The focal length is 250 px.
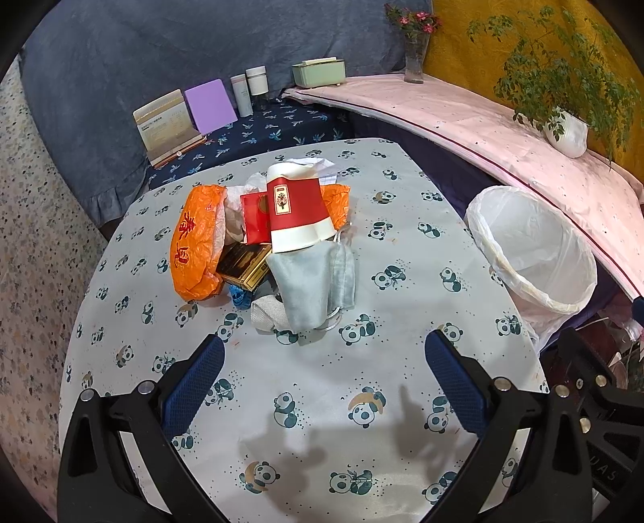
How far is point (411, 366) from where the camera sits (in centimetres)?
20.2

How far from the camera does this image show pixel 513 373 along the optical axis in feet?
0.567

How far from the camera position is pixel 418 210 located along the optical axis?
336 millimetres

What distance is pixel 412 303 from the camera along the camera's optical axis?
0.243 metres

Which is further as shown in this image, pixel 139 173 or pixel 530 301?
pixel 139 173

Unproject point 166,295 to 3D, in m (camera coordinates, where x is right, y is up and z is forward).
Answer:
(-0.213, -0.047, 0.286)

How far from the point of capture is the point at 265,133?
0.689m

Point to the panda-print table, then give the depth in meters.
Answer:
[362, 435], 0.168 meters

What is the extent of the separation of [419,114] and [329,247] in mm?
489

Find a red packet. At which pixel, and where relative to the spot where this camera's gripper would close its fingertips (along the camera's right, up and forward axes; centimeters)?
[254, 217], offset (-7.4, 8.2, 13.1)

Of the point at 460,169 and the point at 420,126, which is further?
the point at 460,169

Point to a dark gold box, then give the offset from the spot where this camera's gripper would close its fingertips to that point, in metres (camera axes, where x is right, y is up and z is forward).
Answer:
[244,266], offset (-0.083, 0.029, 0.122)

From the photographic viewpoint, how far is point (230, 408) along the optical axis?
0.191 meters

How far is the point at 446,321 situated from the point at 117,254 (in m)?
0.555

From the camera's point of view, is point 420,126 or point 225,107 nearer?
point 420,126

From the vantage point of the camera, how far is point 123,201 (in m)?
0.716

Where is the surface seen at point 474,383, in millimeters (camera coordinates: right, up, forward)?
(53, -42, 66)

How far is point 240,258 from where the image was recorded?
266 millimetres

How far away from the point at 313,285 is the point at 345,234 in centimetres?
11.7

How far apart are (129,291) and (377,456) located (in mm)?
391

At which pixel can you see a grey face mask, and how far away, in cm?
(312, 286), 22.1 cm

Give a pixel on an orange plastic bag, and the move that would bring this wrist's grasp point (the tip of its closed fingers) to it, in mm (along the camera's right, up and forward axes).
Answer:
[193, 246], offset (-141, 51, 115)
